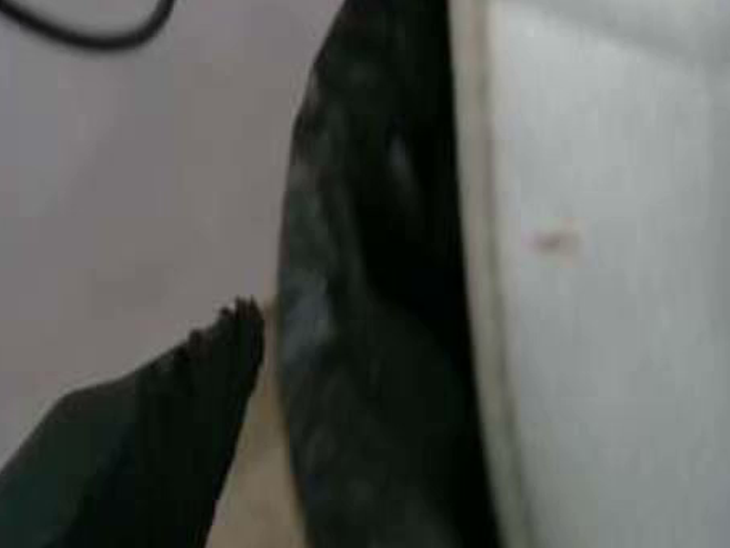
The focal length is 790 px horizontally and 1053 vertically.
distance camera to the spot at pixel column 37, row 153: 29 in.
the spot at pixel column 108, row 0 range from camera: 29 in.
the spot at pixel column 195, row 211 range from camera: 32 in.
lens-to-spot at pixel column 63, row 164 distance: 30 in.
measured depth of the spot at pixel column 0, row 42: 28 in.
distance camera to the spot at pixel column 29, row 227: 30 in.
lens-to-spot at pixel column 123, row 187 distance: 31 in.
